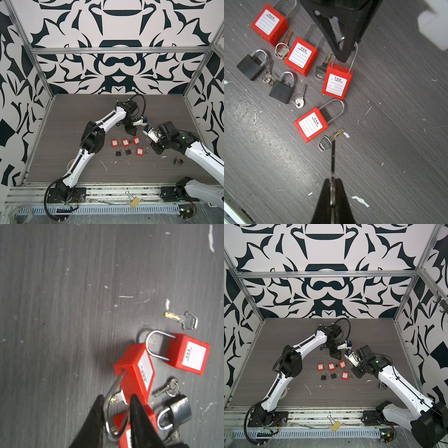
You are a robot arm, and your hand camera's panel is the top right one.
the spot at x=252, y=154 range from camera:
21 cm
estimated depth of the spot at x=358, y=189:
23 cm
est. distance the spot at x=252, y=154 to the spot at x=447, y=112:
36 cm
